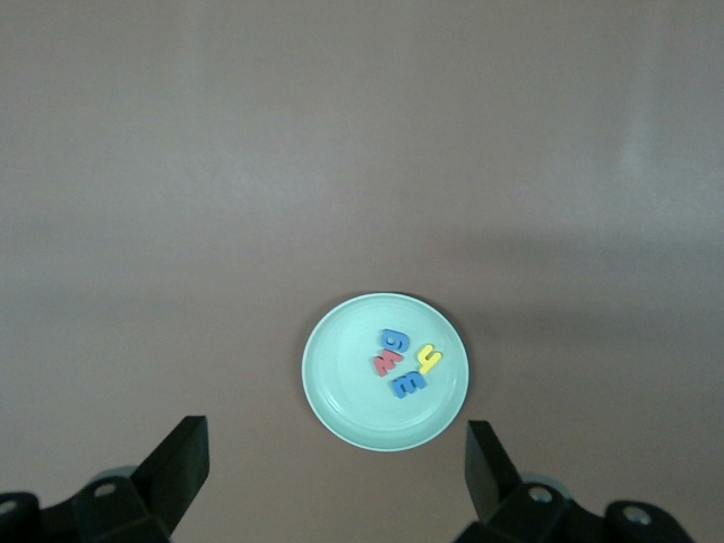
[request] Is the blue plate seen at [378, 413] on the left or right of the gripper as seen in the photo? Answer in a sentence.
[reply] Pretty sure it's right.
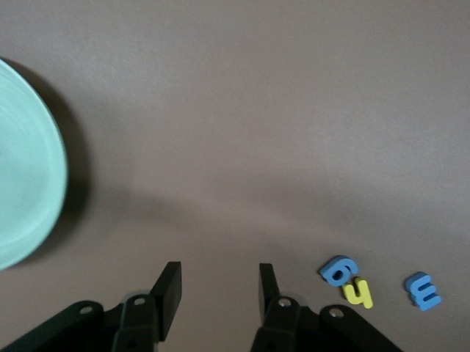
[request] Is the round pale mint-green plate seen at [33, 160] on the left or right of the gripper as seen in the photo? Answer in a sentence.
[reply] Pretty sure it's left.
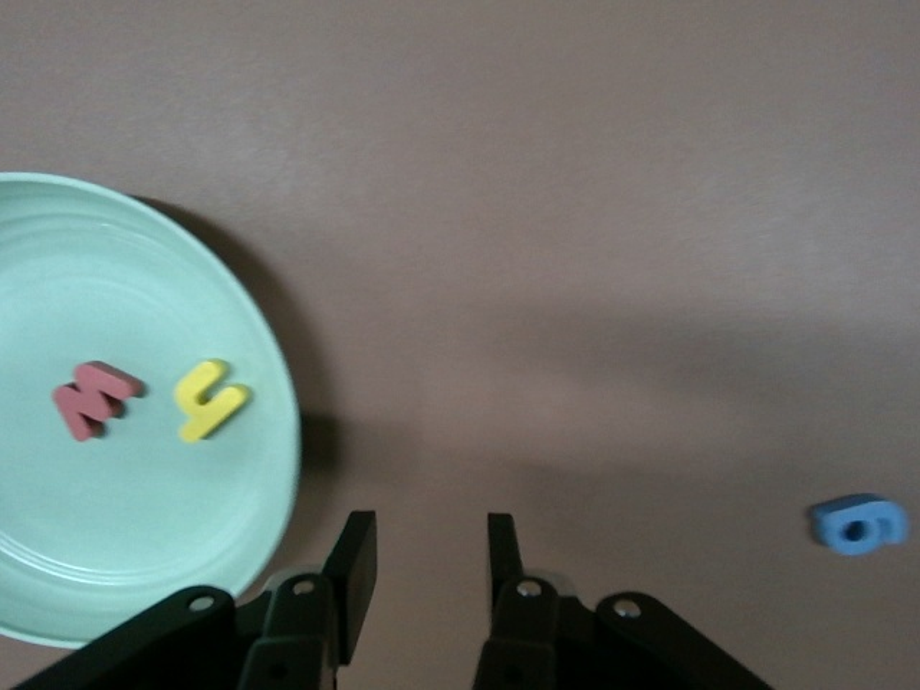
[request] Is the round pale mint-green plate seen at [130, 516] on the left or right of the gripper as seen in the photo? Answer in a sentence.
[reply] Pretty sure it's left.
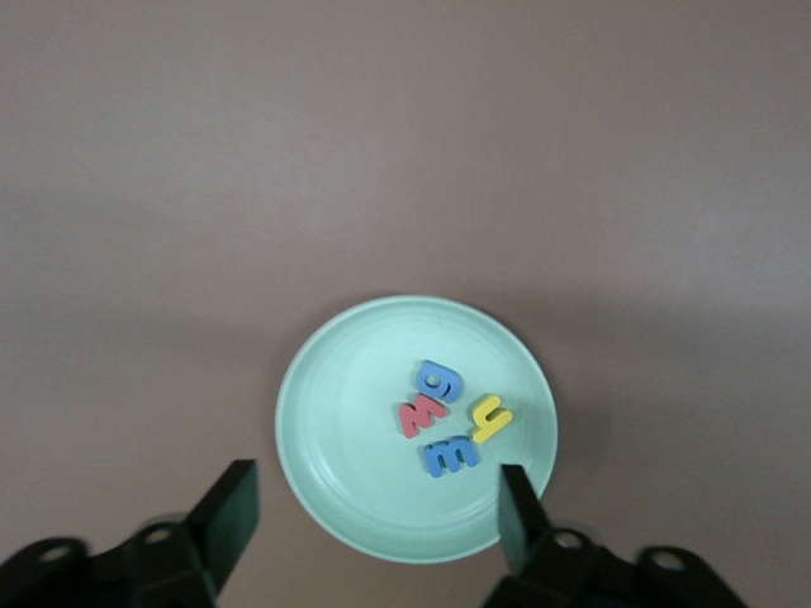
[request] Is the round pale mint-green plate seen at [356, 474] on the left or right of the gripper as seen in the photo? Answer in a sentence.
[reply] Pretty sure it's left.
